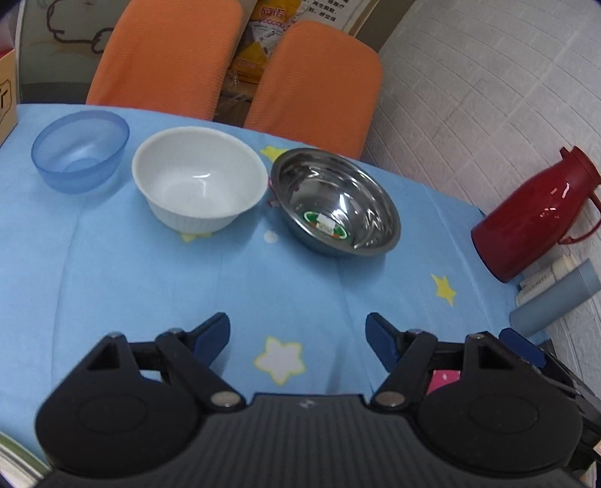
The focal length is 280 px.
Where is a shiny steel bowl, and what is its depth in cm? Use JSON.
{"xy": [336, 203], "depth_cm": 31.4}
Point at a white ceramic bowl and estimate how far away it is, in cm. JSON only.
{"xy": [199, 176], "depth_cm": 25.5}
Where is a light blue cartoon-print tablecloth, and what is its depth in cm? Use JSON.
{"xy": [150, 285], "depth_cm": 18.4}
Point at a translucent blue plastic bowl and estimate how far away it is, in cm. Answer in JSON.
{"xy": [81, 150], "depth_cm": 20.8}
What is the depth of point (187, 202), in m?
0.240
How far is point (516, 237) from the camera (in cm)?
40.8
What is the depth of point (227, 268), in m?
0.224
